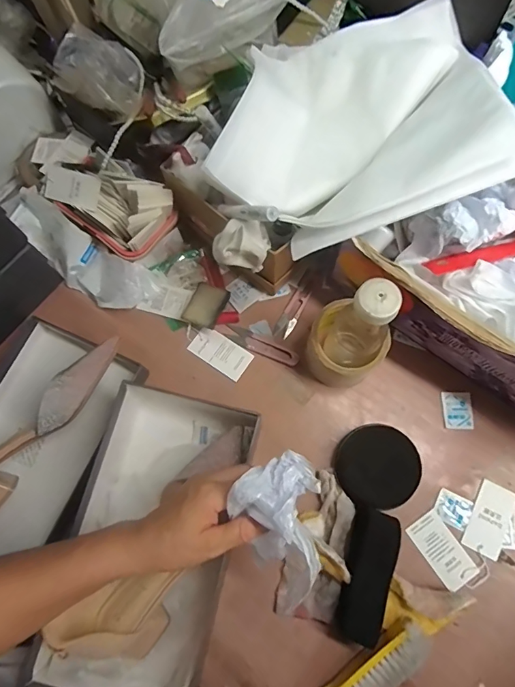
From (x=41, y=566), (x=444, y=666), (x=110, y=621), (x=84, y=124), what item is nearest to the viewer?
(x=41, y=566)

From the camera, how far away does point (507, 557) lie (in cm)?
48.5

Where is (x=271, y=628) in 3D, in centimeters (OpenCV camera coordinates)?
(1.5, 31.0, 46.9)

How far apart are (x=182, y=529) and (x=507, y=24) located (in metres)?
0.611

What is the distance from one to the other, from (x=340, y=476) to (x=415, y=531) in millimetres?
105

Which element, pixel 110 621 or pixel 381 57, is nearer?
pixel 110 621

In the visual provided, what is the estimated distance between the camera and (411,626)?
429mm

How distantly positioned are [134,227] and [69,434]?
26.9 centimetres

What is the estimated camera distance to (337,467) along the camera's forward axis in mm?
503

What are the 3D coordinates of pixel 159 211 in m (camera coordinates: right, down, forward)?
(-0.121, -0.162, 0.529)

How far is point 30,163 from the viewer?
61.1cm

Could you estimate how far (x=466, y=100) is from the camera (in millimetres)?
422

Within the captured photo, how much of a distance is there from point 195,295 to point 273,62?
0.311m

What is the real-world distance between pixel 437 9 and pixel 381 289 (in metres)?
0.369

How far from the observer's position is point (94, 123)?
0.619m

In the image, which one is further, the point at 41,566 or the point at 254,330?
the point at 254,330

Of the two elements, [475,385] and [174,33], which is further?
[475,385]

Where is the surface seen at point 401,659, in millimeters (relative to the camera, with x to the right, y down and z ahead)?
(140, 307, 418)

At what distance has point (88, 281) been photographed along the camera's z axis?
584 mm

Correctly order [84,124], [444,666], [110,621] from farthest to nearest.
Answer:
[84,124] > [444,666] > [110,621]

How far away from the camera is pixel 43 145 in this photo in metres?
0.615

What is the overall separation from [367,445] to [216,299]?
0.259m

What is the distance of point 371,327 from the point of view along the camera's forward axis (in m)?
0.422
